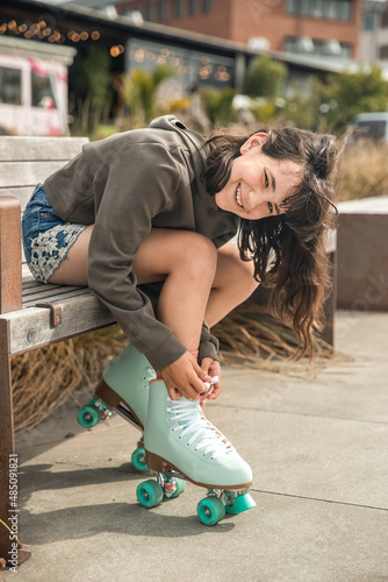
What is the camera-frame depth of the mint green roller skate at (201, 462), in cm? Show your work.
Edge pixels: (153, 381), (254, 507)
Actual size parallel to the image plane: about 37.5 cm
Size in the image = sqrt((254 - 153)^2 + (507 - 381)^2) = 161 px
Focal length: about 710 px
Distance = focal length * actual size / size in the image = 710 * 37.5 / 161 = 165.4 cm
